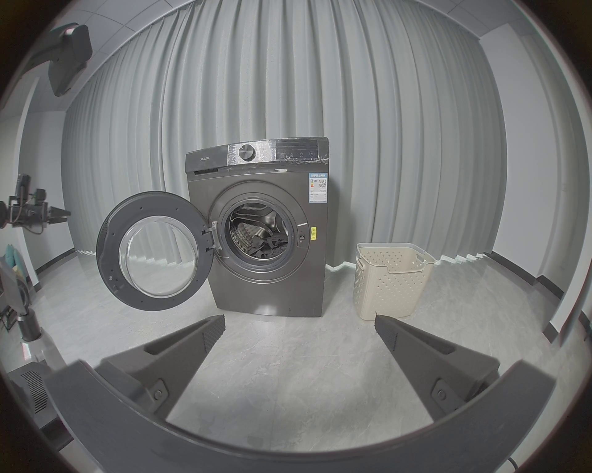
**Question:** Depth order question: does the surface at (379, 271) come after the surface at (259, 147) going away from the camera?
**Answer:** yes

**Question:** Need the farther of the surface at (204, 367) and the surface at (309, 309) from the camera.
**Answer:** surface at (309, 309)

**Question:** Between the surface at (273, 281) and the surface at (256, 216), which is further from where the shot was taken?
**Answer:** surface at (256, 216)

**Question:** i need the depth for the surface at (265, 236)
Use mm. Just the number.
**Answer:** 937

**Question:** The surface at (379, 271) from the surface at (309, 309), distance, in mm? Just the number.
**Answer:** 387

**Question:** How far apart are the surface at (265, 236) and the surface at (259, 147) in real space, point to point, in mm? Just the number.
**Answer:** 520

